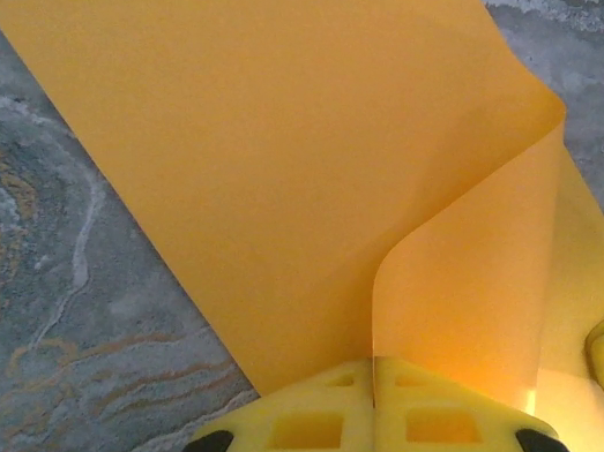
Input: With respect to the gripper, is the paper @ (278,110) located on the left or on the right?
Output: Left
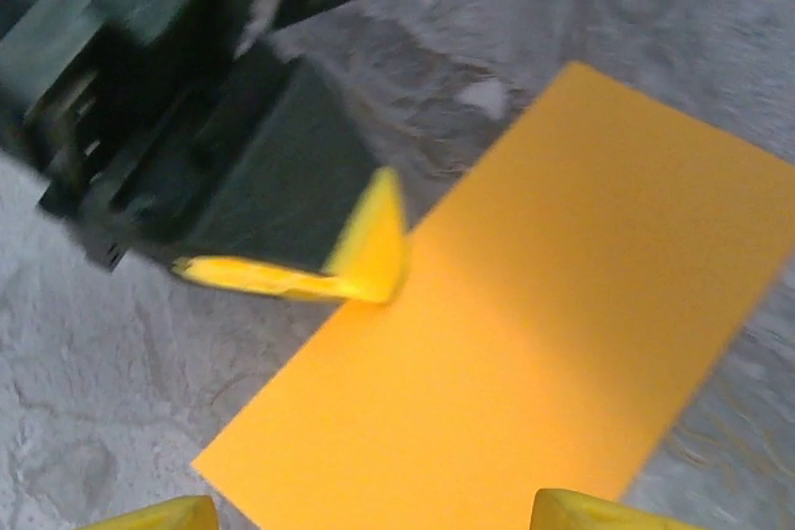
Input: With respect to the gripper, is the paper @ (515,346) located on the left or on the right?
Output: Right
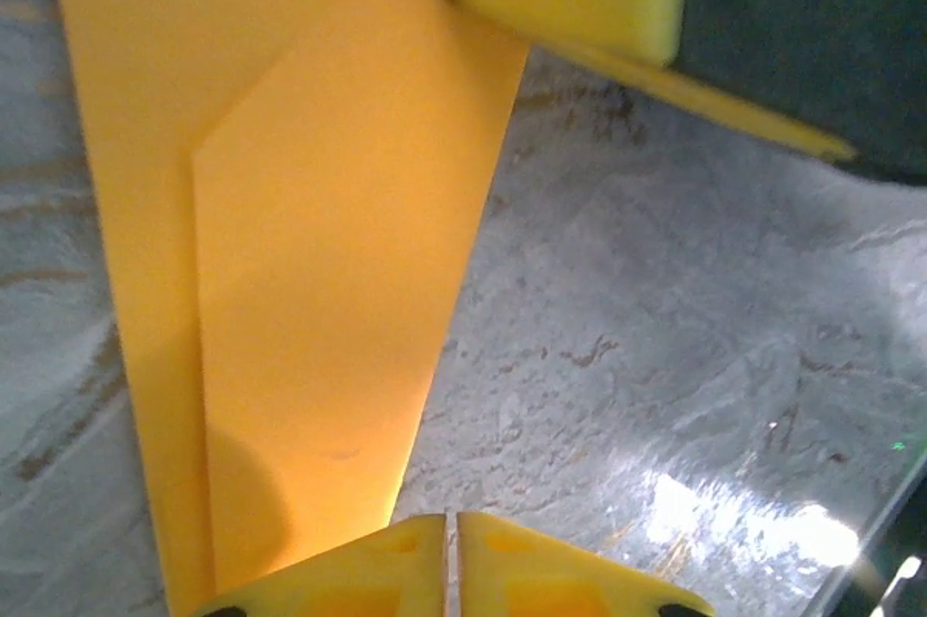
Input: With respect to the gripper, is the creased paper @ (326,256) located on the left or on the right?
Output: Left
